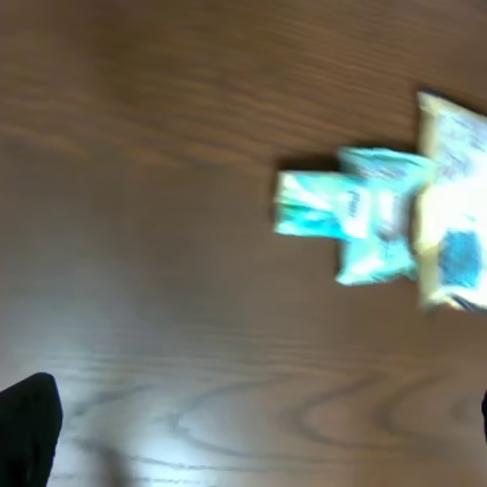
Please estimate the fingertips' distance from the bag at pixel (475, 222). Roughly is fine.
Roughly 14 in.
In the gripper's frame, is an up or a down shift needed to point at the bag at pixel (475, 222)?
Down.
